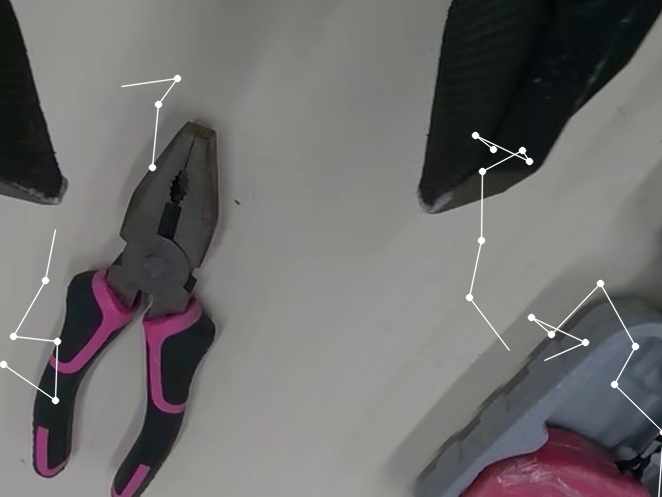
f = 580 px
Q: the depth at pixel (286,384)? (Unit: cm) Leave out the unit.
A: 21.2
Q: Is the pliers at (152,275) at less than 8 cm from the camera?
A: No
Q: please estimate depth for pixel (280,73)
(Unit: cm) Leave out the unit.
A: 16.3
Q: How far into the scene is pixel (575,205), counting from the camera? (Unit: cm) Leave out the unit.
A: 17.5
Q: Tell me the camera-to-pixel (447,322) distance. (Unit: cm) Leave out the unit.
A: 19.6
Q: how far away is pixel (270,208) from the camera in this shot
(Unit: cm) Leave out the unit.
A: 18.2
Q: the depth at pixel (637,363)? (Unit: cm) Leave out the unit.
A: 19.3
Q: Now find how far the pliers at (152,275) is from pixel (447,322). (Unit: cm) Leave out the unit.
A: 9.7
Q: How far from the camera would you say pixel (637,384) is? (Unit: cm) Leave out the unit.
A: 19.7
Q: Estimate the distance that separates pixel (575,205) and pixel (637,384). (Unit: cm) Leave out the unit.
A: 6.7
